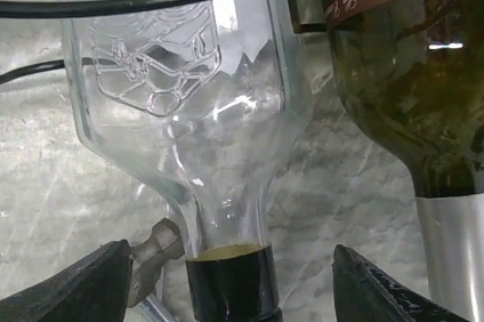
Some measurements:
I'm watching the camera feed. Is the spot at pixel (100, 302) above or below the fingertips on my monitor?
below
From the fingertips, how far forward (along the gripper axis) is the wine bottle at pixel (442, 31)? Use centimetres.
5.1 centimetres
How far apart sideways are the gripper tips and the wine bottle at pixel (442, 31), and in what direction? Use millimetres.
63 millimetres right
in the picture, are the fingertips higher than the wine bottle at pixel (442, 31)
no
